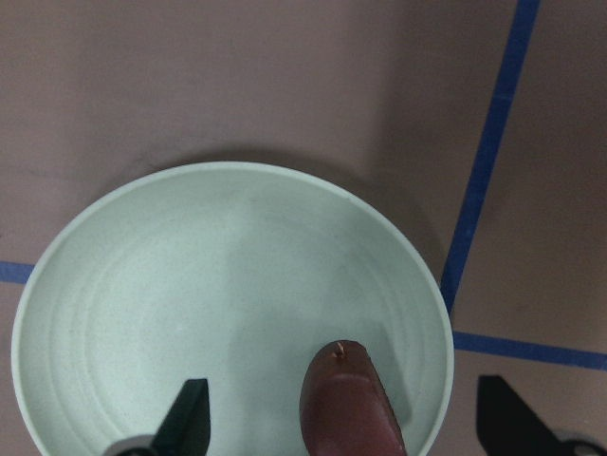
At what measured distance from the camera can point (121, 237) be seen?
0.20 m

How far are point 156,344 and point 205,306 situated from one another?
0.03 metres

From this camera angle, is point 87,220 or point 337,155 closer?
point 87,220

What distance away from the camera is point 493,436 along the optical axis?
13.3 centimetres

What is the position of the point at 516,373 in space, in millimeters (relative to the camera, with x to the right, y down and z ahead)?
(112, 79, 235)

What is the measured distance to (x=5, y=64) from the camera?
18.4 cm

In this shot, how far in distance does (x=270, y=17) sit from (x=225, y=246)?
0.10 meters

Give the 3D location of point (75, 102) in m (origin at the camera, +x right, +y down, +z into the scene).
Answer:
(-0.101, -0.054, 0.190)

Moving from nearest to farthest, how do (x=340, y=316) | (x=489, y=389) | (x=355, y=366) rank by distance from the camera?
(x=489, y=389) → (x=355, y=366) → (x=340, y=316)

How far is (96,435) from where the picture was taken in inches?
8.66

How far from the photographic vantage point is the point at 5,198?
7.81 inches

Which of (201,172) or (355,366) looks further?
(355,366)

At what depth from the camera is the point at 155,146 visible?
19.6 centimetres

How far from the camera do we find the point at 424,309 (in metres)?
0.20

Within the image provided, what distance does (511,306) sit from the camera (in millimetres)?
225

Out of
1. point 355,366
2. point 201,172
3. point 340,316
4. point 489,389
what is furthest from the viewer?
point 340,316

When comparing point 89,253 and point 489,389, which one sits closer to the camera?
point 489,389

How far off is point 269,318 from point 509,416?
12.0 centimetres

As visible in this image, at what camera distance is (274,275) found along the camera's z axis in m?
0.21

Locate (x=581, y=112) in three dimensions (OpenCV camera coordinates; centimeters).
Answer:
(12.7, -5.3, 20.2)

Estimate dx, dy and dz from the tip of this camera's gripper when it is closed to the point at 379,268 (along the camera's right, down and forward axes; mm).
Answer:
(22, -39, 45)

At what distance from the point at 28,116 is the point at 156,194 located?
0.07 m

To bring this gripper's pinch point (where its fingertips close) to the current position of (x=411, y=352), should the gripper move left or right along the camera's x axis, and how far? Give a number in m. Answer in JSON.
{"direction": "right", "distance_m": 0.039}

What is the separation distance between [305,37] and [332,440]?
0.17 m

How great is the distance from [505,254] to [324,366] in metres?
0.10

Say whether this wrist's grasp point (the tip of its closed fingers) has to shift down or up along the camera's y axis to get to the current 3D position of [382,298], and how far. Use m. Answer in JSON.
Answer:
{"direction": "up", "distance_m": 0.024}

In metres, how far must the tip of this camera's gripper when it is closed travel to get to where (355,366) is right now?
0.04
